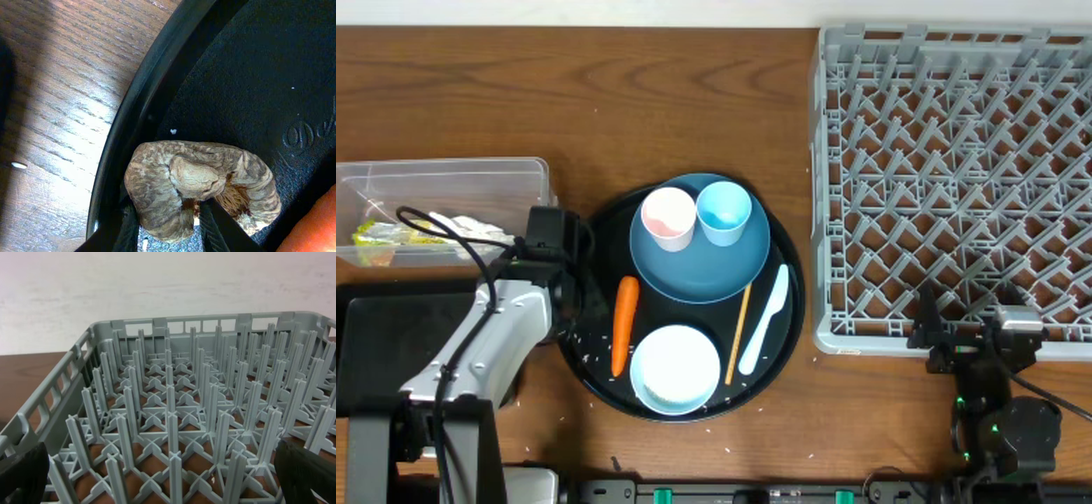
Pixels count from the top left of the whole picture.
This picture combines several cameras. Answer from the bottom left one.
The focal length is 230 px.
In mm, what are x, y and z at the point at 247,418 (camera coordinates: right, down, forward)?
(107, 54, 311)

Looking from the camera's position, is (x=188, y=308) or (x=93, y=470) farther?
(x=188, y=308)

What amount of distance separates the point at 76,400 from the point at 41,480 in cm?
28.5

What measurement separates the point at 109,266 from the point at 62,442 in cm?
40.3

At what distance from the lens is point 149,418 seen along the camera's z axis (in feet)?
1.16

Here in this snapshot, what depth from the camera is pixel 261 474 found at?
266 millimetres

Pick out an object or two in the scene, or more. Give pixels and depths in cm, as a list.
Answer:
- rack [175,420]: 23.8 cm

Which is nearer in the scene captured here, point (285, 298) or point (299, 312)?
point (299, 312)

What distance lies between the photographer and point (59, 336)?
1.925ft

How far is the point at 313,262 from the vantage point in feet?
1.74

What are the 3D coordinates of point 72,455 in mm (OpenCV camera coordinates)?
(-125, 100, 289)

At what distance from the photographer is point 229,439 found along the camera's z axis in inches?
12.10

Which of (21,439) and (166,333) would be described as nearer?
(21,439)

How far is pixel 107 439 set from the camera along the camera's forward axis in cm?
31.5

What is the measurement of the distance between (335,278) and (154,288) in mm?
431

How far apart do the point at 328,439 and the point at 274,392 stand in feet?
0.30

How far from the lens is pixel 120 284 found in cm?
53.3

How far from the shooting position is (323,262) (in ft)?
1.74
